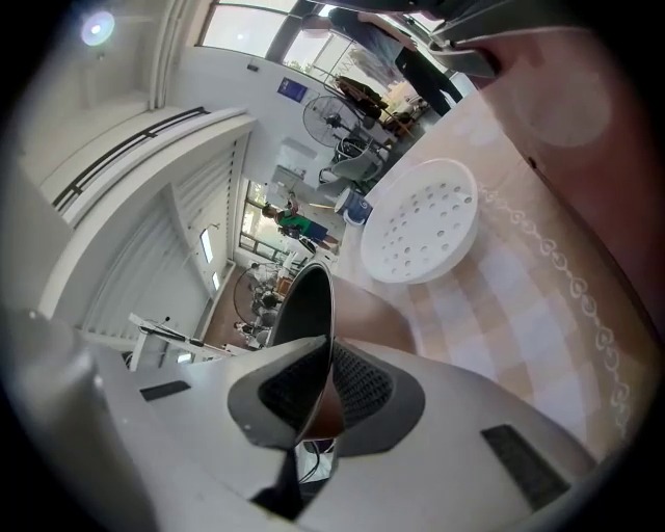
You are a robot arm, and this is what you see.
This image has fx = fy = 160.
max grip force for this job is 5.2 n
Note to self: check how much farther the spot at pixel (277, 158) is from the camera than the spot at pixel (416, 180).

215.9 centimeters.

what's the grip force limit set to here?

the grip force limit is 5.2 n.

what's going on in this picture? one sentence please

a fisheye view from a gripper shows its jaws at a dark, round-rimmed container next to a white dish with holes on a checkered tablecloth, with people and fans in a big bright room behind.

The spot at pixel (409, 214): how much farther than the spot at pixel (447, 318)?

11.9 centimeters.

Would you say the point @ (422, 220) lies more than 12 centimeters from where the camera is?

Yes.

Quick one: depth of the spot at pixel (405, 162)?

35.8 centimeters.

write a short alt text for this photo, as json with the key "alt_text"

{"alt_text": "wide-angle gripper view of a checkered tablecloth with a white perforated dish and a round-rimmed container, in a large room with people in the background"}

